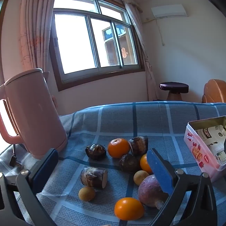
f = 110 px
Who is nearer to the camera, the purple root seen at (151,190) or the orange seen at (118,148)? the purple root
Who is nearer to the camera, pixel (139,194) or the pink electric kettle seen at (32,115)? pixel (139,194)
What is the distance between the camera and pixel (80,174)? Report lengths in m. approx. 0.18 metres
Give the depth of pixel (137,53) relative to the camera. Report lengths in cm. approx. 194 centimetres
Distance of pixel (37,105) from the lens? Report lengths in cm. approx. 21 centimetres
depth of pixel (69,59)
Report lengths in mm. approx. 1034 millimetres
